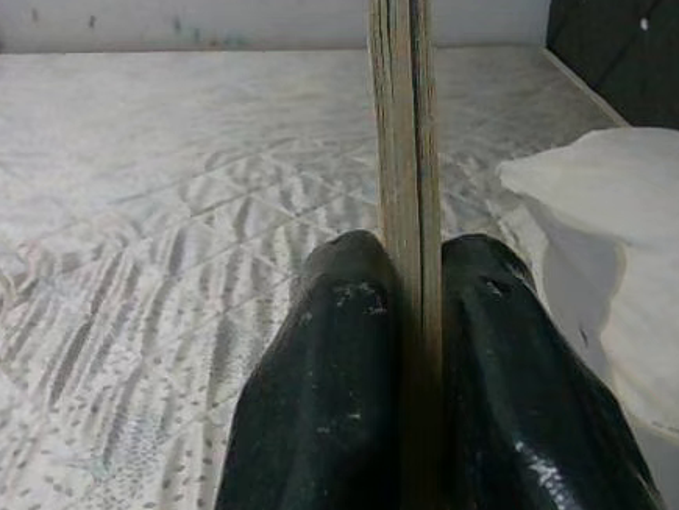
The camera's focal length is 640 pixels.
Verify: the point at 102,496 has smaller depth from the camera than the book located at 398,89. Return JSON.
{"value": false}
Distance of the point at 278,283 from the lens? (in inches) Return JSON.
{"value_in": 27.6}
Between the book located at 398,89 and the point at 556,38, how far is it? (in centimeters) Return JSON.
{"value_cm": 139.5}
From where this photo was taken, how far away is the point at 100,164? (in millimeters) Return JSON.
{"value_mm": 942}
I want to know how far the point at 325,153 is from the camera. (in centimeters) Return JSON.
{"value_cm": 95.9}
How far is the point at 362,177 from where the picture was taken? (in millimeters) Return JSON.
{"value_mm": 898}
